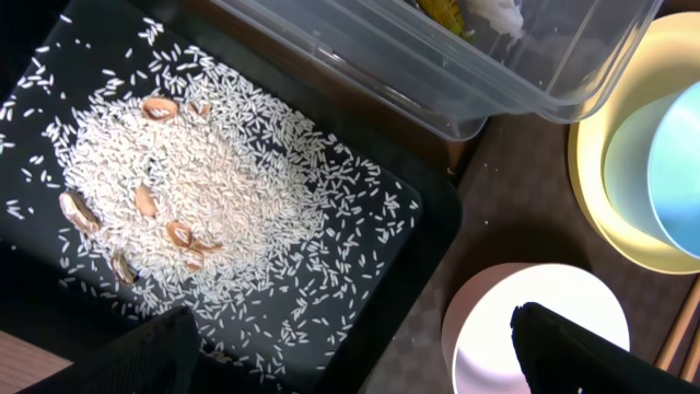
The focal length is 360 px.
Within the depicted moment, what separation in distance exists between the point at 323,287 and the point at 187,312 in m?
0.153

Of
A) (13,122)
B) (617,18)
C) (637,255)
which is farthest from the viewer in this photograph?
(637,255)

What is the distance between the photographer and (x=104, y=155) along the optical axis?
0.212m

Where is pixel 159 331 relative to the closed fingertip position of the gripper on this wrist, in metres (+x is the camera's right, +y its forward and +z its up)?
(-0.042, -0.018, 0.005)

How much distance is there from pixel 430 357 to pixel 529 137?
0.570 feet

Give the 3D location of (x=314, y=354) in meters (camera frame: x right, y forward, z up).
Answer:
(-0.026, 0.242, -0.106)

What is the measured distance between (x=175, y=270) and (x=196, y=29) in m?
0.148

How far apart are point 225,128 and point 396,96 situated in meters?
0.111

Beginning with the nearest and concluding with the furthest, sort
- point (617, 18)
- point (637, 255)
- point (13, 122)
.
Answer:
point (617, 18) < point (13, 122) < point (637, 255)

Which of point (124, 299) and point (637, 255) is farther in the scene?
point (637, 255)

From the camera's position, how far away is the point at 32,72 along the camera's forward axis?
20.4 cm

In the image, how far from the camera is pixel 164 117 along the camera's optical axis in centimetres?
21.6

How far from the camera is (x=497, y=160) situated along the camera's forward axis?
9.90 inches

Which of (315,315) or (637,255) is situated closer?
(315,315)

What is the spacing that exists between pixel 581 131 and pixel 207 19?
261mm

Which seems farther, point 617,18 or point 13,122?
point 13,122

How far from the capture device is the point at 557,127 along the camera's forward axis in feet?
0.843

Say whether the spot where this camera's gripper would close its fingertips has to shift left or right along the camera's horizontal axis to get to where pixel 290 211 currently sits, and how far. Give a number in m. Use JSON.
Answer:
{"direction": "left", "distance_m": 0.040}

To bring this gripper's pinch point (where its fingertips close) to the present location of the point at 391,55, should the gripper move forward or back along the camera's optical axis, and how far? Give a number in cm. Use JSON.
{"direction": "forward", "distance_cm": 8.4}

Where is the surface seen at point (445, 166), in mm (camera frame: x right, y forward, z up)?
(64, 246, 22)

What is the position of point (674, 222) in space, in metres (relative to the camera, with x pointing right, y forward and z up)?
(0.236, 0.258, -0.018)

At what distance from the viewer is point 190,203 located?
0.221 meters

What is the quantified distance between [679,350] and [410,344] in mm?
229

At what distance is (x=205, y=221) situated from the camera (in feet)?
0.733

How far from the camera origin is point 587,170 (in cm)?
25.8

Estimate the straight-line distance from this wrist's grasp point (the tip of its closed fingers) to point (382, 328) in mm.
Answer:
145

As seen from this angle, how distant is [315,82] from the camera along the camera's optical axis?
22.8 centimetres
